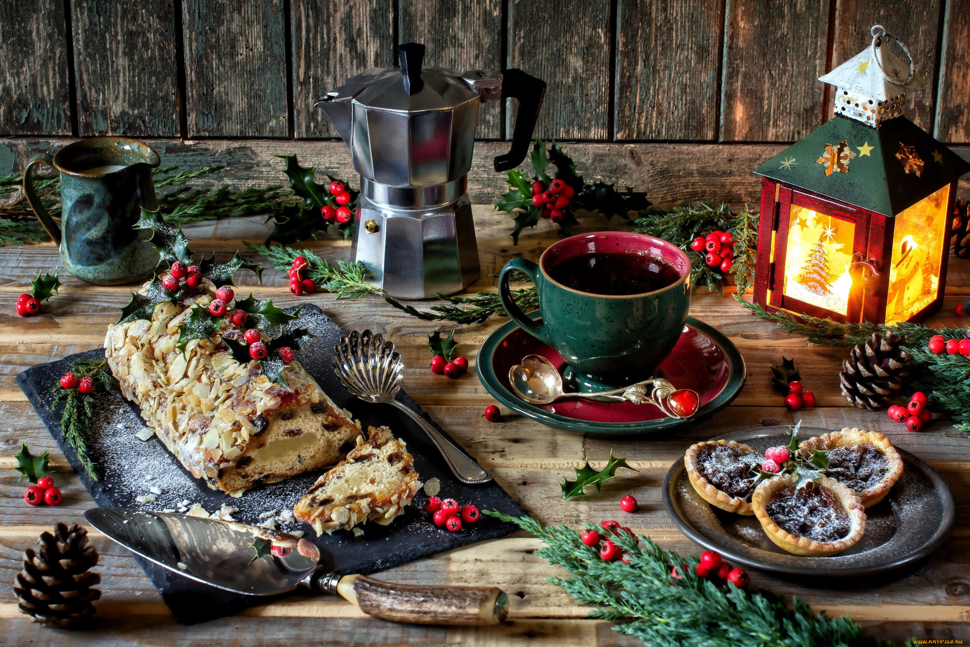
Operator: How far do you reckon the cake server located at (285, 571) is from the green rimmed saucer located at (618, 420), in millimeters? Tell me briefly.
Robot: Roughly 241 millimeters.
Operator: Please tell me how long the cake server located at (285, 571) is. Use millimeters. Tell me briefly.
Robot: 241 millimeters end to end.
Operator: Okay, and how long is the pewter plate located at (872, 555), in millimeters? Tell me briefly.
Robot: Somewhere around 161 millimeters.
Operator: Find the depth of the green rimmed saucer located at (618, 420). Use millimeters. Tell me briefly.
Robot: Depth: 866 millimeters.
